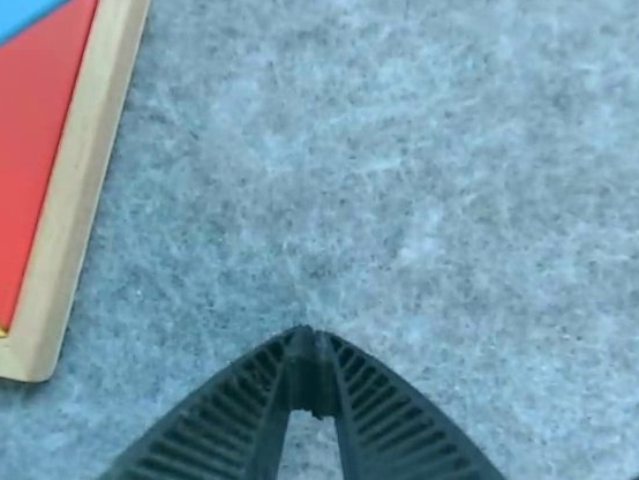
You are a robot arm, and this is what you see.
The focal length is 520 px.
The point at x=58, y=72 is how far from the camera? A rough figure will do. Reply in plain English.
The camera is separated from the point at x=58, y=72 by 14cm.
Could you check if the point at x=179, y=87 is closer to the camera than 6cm?
Nope
Please compute the straight-line distance between the point at x=170, y=276 and the point at x=604, y=225. A rough figure will do. Reply in plain English.
The Euclidean distance from the point at x=170, y=276 to the point at x=604, y=225 measures 11cm.
How far from the camera would you say the point at x=436, y=139 is? A rough figure will do. Reply in plain English.
The estimated depth of the point at x=436, y=139 from the camera is 14cm.
